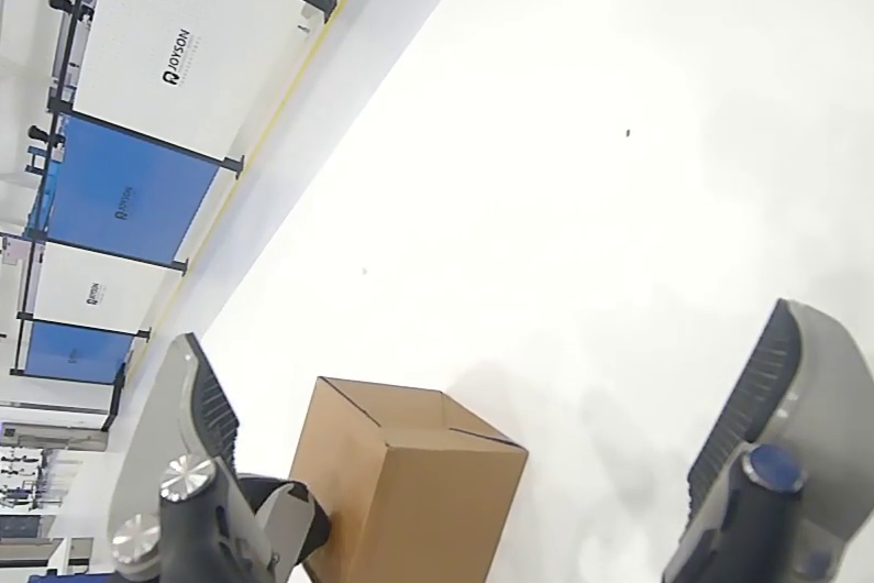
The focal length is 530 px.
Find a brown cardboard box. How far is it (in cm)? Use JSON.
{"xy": [412, 479], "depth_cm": 22.6}
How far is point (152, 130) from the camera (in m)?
3.645
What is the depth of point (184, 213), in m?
4.348
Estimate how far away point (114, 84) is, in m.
3.268
